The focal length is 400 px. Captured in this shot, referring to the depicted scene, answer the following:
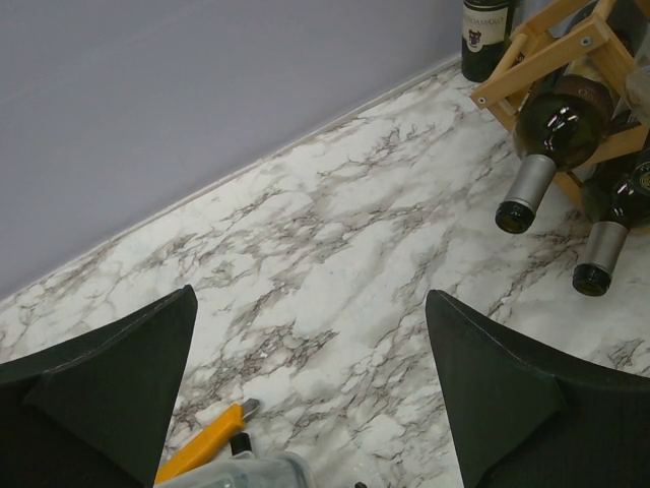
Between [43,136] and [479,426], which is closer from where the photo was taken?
[479,426]

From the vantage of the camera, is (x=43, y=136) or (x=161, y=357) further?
(x=43, y=136)

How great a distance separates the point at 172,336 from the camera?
0.410 ft

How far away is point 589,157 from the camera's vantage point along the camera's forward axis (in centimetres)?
35.3

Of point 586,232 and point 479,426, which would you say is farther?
point 586,232

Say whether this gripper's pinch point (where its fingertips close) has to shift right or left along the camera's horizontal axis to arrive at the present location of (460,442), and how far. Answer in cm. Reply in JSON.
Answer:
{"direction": "right", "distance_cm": 4.5}

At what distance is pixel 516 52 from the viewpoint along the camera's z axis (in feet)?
1.416

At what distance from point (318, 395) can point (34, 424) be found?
387 mm

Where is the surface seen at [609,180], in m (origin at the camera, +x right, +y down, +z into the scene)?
(0.274, -0.066, 0.383)

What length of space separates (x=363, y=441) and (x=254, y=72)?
50.1 centimetres

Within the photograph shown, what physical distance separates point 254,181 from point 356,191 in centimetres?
17.2

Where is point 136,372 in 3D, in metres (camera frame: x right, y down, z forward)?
(-0.050, 0.032, 0.102)

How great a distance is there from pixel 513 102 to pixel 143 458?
0.421 meters

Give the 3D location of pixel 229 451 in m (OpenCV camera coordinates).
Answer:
(-0.102, 0.209, 0.407)

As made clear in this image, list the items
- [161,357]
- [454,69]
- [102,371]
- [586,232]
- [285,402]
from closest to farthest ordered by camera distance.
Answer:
[102,371] → [161,357] → [285,402] → [586,232] → [454,69]

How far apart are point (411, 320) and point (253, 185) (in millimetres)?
334

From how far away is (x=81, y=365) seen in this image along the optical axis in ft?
0.260

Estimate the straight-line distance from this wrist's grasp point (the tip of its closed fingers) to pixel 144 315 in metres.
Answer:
0.059

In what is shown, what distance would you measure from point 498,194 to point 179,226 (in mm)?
468

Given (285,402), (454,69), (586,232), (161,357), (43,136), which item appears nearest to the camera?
(161,357)

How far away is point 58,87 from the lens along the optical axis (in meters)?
0.474

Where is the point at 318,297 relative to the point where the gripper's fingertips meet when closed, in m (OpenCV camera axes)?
(-0.006, 0.041, 0.347)

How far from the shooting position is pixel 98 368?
8.5cm

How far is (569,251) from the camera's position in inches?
18.02

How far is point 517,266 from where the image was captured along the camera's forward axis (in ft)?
1.513

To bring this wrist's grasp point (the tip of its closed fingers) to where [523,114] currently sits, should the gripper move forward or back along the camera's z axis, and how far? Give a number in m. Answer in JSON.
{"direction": "forward", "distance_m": 0.214}

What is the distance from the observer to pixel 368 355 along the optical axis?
0.442m
